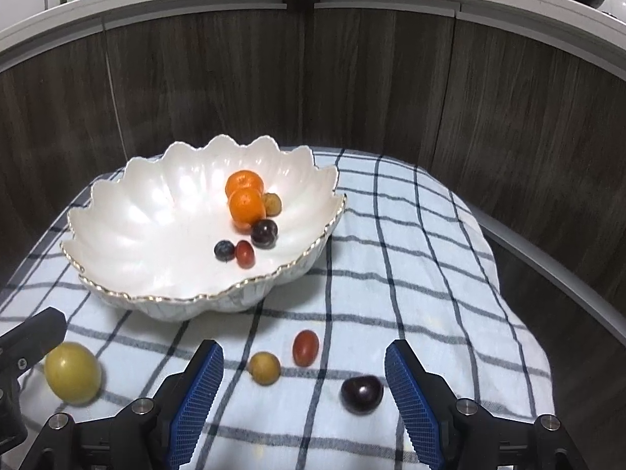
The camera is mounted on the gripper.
**Would a 5 cm slot accommodate the small yellow fruit at x=263, y=368 widthwise? Format: JSON**
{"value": true}

**Between the small yellow-brown fruit at x=272, y=204 and the cloth, which is further from where the shot was taken? Format: JSON**
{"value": "small yellow-brown fruit"}

